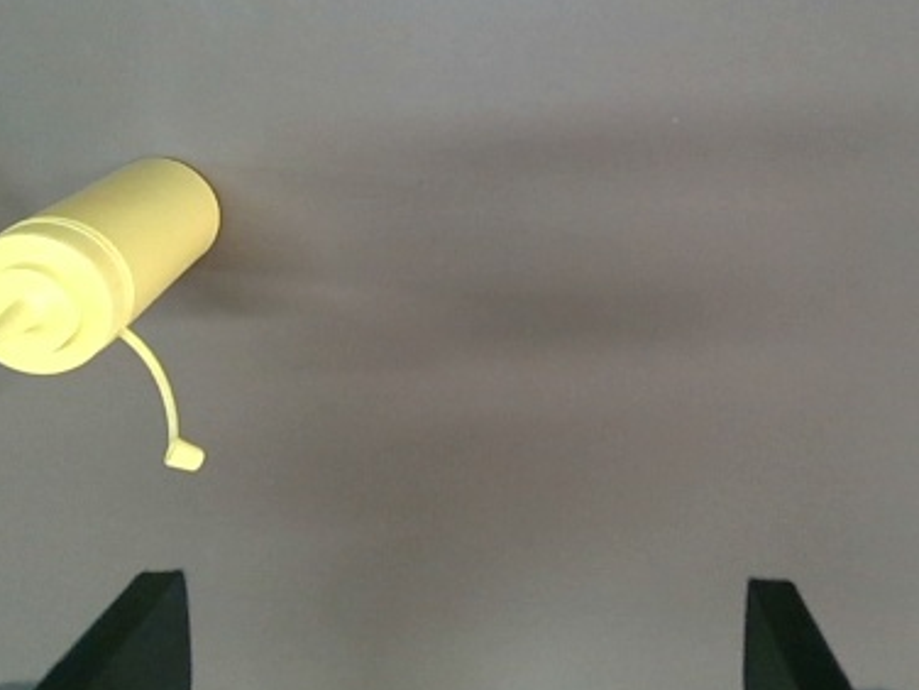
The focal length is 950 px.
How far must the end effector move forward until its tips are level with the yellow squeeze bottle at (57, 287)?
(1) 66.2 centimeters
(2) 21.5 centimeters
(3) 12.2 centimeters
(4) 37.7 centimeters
2
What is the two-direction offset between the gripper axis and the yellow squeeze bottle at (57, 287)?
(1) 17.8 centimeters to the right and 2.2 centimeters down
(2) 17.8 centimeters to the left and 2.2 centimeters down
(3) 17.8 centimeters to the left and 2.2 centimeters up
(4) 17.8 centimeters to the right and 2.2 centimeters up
3
